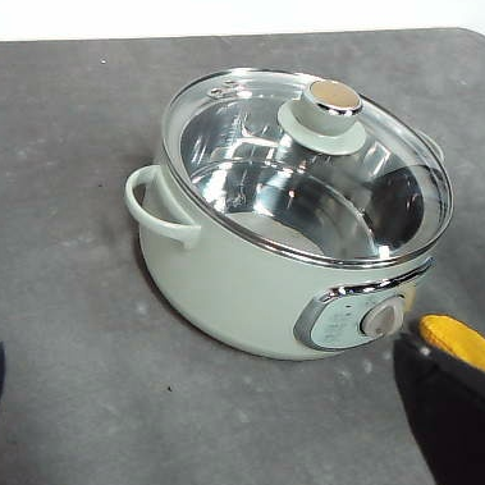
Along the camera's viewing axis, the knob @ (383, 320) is 42.4 cm out.
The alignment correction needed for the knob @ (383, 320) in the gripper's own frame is 13.3 cm right and 13.2 cm down.
